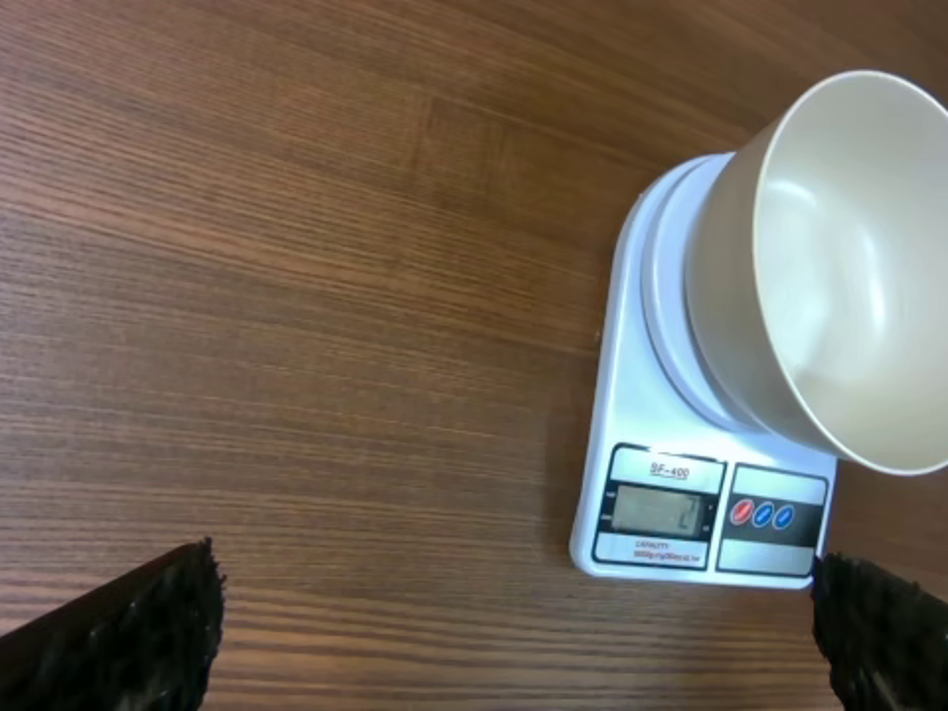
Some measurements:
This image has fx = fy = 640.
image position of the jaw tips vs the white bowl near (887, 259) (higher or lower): lower
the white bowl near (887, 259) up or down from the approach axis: down
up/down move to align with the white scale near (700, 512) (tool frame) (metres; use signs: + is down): +0.133
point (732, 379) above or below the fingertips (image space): above
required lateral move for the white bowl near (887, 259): right
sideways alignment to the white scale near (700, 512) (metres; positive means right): +0.082
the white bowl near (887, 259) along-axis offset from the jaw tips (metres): 0.247
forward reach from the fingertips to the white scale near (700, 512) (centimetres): 17.6
